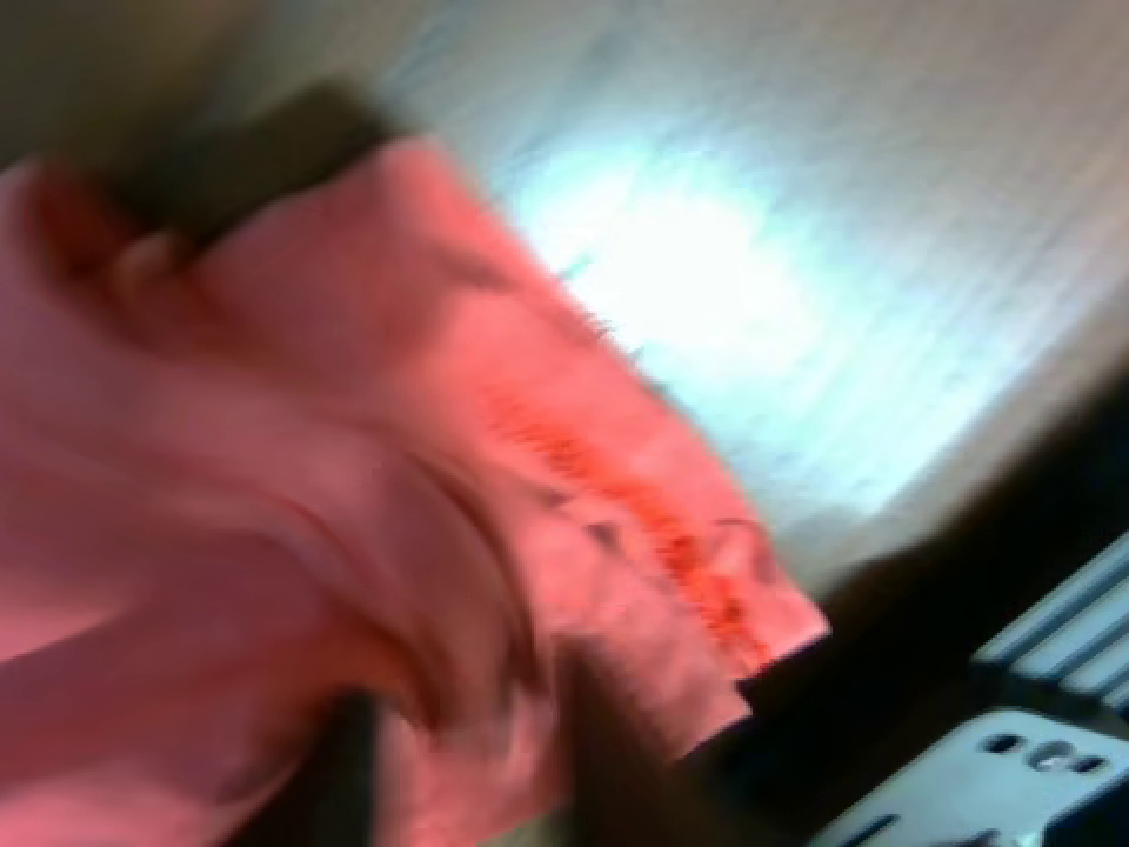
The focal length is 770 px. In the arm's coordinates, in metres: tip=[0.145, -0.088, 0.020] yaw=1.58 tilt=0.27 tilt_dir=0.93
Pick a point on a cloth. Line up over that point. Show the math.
Cloth: at (154, 492)
Going straight down, the gripper lands at: (437, 583)
Gap right in the image ≈ -0.037 m
Gap up in the image ≈ 0.018 m
Image right, in the arm's axes = (cos(yaw), sin(yaw)) = (cos(1.58), sin(1.58)) = (-0.009, 1.000)
Image up, in the arm's axes = (-sin(yaw), cos(yaw)) = (-1.000, -0.009)
Move = gap right × image right + gap up × image up = -0.037 × (-0.009, 1.000) + 0.018 × (-1.000, -0.009) = (-0.018, -0.037) m
New position = tip + move = (0.145, -0.088) + (-0.018, -0.037) = (0.127, -0.125) m
Distance to move = √((-0.018)² + (-0.037)²) = 0.041 m
Lined up before the move (within 0.02 m)? 0.041 ≥ 0.02, so no
